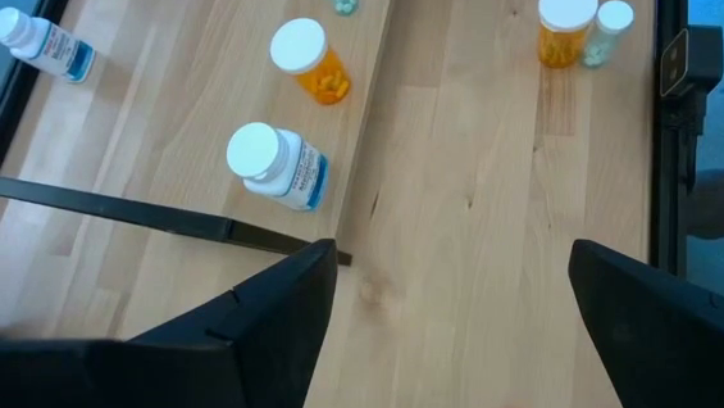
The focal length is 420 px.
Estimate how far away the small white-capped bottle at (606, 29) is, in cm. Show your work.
True size ≈ 6.3 cm
Opposite edges: (584, 65), (624, 2)
Size in the image = sqrt((624 - 584)^2 + (65 - 2)^2) = 75 px
Distance = focal length * true size / size in the image = 420 * 6.3 / 75 = 35.3 cm
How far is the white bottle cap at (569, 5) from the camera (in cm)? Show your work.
True size ≈ 4.5 cm
Opposite edges: (538, 5), (597, 5)
Size in the image = 597 - 538 = 59 px
Distance = focal length * true size / size in the image = 420 * 4.5 / 59 = 32.0 cm
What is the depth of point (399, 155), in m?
0.40
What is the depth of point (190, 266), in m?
0.41
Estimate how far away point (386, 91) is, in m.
0.42
